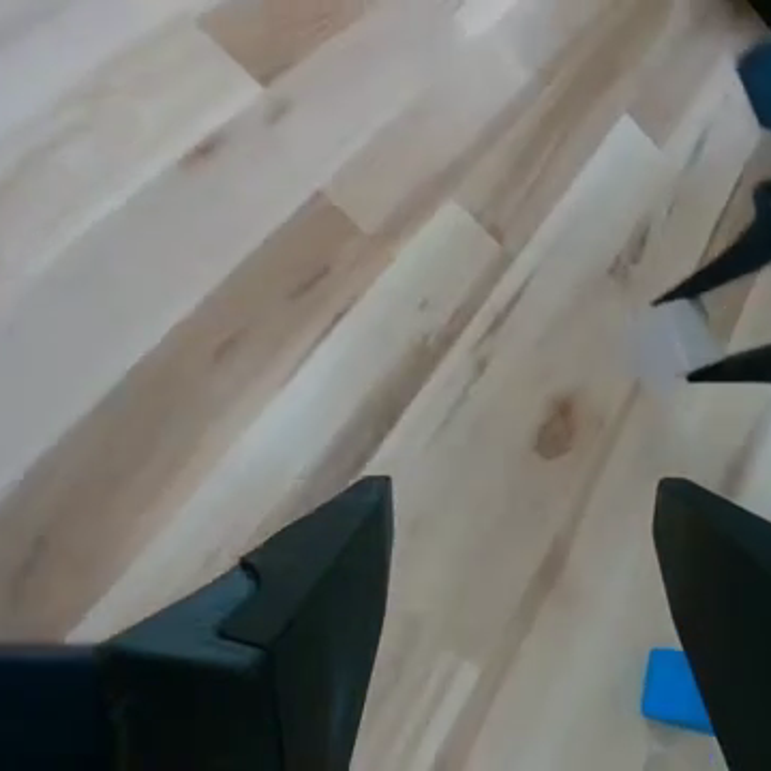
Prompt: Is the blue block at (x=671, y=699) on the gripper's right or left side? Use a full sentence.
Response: To line up with the blue block at (x=671, y=699), the gripper must shift right.

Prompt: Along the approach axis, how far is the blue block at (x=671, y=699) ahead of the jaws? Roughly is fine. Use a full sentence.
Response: In the pointing direction, the distance still to close between the jaws and the blue block at (x=671, y=699) is 14 cm.

